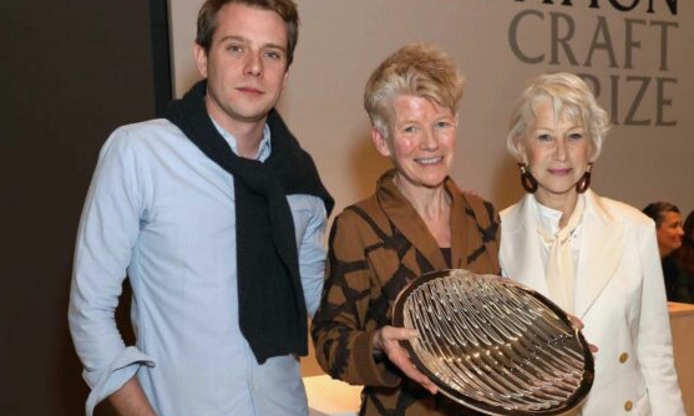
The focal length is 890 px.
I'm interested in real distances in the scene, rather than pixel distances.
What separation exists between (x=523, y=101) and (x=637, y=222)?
1.23ft

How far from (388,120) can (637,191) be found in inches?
158

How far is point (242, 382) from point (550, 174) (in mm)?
821

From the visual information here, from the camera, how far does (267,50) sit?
176 centimetres

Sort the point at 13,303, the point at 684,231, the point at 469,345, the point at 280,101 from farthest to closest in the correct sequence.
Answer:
the point at 684,231 → the point at 280,101 → the point at 13,303 → the point at 469,345

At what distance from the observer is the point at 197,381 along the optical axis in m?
1.68

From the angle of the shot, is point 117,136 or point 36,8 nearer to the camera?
point 117,136

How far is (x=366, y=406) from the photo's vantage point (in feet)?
5.81

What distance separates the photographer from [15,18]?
3.18 meters

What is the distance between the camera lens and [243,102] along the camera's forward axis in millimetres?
1728

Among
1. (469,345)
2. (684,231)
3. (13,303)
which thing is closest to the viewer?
(469,345)

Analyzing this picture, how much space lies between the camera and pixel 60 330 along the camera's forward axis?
3279 mm

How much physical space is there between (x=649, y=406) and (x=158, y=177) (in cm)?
120

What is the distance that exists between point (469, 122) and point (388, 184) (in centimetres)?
295

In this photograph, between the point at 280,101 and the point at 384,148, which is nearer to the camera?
the point at 384,148

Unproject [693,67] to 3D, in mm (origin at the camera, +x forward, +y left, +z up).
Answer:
(5623, -2196, 889)

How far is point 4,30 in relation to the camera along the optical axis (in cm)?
316

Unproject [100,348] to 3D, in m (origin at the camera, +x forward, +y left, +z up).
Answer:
(1.61, 0.44, -0.25)

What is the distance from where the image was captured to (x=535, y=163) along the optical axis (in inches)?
78.8

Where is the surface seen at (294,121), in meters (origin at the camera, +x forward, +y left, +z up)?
(4.18, 0.25, 0.41)

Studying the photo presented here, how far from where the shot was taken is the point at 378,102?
5.85 feet

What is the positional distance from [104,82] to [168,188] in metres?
1.82

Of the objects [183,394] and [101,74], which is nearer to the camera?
[183,394]
